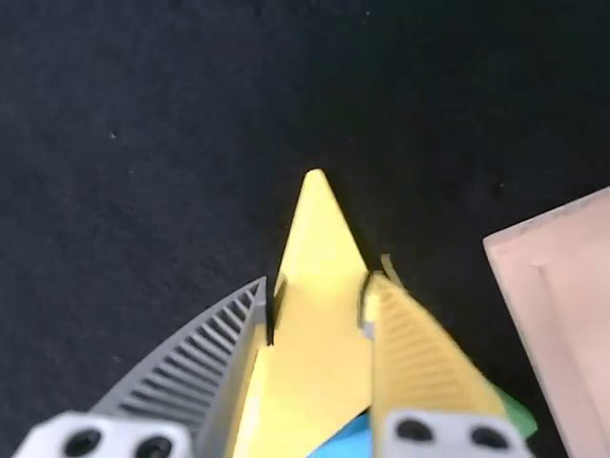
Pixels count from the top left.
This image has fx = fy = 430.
- From the camera's point of view, is the spot at pixel (x=174, y=20) or the spot at pixel (x=215, y=298) farther away?
- the spot at pixel (x=215, y=298)
- What depth does the camera see the spot at pixel (x=157, y=36) at?
- about 106mm
- depth of the spot at pixel (x=487, y=134)
- about 105mm
